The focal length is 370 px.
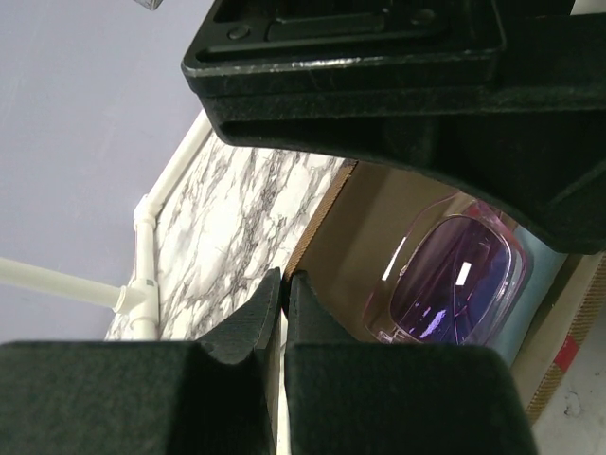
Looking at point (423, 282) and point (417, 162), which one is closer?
point (417, 162)

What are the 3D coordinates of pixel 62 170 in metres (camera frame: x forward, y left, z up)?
(0.543, 0.360, 0.092)

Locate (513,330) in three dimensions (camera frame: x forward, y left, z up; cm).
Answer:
(12.8, -7.2, -3.4)

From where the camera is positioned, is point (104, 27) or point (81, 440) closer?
point (81, 440)

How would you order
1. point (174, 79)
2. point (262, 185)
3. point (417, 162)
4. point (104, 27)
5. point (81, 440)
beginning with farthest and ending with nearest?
point (174, 79)
point (104, 27)
point (262, 185)
point (417, 162)
point (81, 440)

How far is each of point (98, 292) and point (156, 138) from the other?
28.2cm

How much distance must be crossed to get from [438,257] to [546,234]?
46 mm

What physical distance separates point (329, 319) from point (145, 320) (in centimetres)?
41.1

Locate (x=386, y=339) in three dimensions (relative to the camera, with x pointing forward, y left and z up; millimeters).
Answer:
(147, -32, -43)

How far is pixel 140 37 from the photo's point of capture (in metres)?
0.55

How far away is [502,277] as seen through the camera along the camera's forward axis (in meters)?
0.13

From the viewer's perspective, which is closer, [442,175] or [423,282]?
[442,175]

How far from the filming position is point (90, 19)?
20.29 inches

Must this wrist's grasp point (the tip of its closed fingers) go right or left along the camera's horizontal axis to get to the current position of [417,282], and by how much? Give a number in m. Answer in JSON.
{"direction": "right", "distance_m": 0.051}

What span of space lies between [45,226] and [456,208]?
60.3 cm

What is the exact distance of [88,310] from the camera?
61.6cm

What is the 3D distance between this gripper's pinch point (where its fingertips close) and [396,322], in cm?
4.6

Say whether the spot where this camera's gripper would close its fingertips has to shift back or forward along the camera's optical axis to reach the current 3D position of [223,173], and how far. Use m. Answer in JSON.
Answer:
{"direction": "forward", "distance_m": 0.312}

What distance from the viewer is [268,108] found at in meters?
0.06

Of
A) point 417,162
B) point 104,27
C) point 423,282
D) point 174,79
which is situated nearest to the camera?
point 417,162

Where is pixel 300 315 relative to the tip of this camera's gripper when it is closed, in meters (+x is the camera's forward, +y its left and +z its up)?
(-0.052, -0.005, -0.003)

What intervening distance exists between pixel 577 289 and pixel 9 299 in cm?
68.7

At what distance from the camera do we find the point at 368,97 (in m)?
0.06

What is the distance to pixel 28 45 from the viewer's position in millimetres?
488

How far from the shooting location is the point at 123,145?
0.58 m

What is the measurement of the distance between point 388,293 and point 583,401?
0.271 ft

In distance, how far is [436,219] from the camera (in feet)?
0.49
